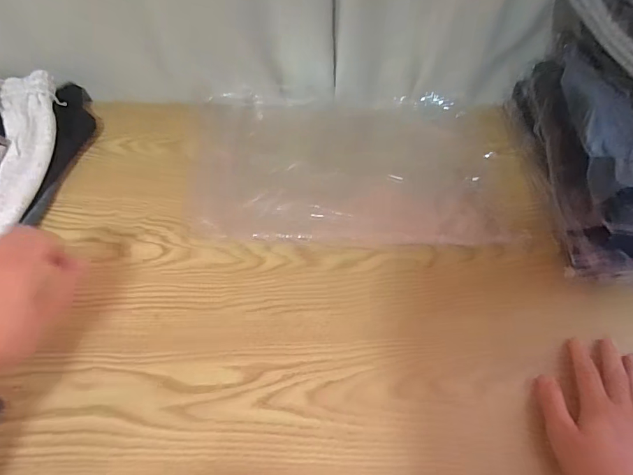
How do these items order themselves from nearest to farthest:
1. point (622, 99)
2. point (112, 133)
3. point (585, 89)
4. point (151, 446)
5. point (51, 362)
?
point (151, 446) < point (51, 362) < point (622, 99) < point (585, 89) < point (112, 133)

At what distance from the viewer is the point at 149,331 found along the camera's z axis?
43.7cm

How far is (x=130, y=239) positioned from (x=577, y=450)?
52.8 cm

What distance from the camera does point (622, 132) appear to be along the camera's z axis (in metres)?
0.48

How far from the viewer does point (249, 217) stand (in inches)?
20.85

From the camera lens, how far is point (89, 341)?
422 millimetres

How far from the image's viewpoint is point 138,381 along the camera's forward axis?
1.328 ft

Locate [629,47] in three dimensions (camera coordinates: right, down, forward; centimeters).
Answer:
(35.6, -21.6, 45.5)

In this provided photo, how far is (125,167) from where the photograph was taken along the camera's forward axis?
1.936ft

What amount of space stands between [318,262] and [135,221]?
0.824 ft

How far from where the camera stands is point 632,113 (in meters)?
0.47

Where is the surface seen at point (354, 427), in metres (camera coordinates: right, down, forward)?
(0.037, 0.182, 0.384)

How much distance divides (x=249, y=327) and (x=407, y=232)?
0.23 metres

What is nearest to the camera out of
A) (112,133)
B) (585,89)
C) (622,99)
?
(622,99)

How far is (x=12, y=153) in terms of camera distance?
54.0cm

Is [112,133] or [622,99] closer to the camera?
[622,99]

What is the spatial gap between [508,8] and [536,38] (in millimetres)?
98

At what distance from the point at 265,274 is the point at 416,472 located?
259mm

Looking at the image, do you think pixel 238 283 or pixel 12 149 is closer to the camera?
pixel 238 283

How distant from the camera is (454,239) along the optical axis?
0.51 m

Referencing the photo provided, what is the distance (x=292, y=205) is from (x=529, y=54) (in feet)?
1.53

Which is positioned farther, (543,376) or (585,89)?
(585,89)

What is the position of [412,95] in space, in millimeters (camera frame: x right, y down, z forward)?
(169, -251, 704)
